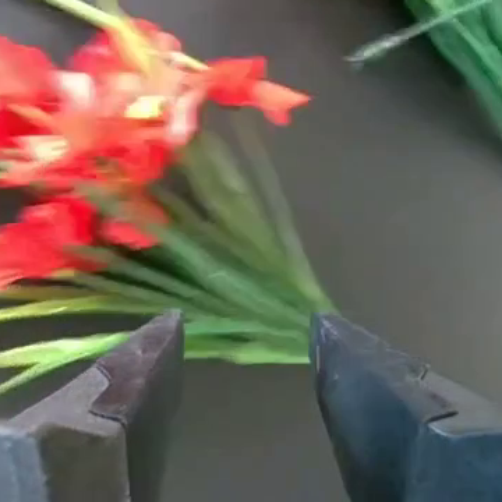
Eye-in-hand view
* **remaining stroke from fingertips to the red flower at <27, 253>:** 1.8 centimeters
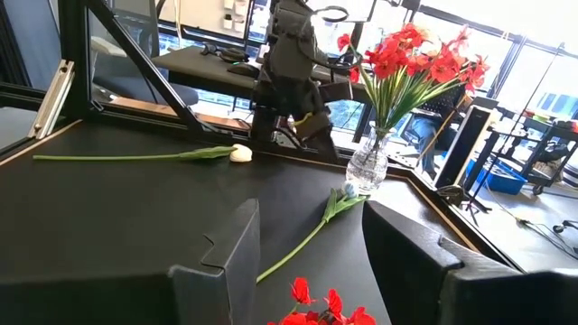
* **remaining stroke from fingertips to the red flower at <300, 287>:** 12.6 centimeters
